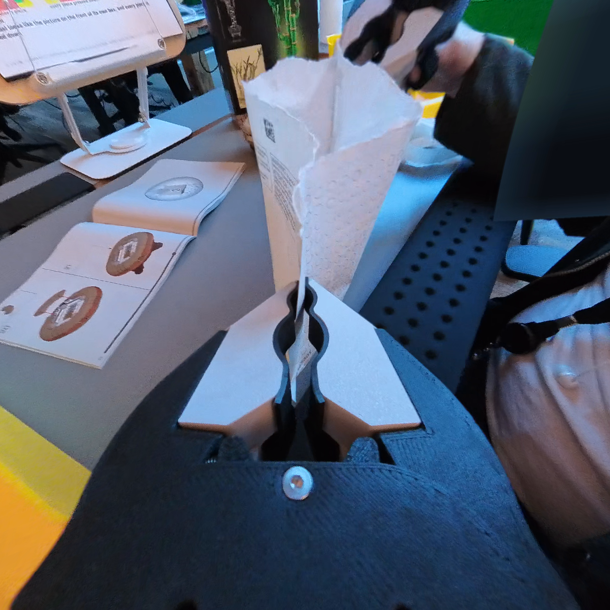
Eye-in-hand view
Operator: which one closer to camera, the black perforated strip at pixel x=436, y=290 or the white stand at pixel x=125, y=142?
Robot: black perforated strip
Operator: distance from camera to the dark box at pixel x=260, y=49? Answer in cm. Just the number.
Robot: 46.6
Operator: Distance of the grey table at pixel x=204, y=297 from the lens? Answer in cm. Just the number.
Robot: 29.2
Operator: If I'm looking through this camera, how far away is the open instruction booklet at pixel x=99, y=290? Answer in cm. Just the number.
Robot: 30.5
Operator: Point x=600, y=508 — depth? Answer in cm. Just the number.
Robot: 17.6
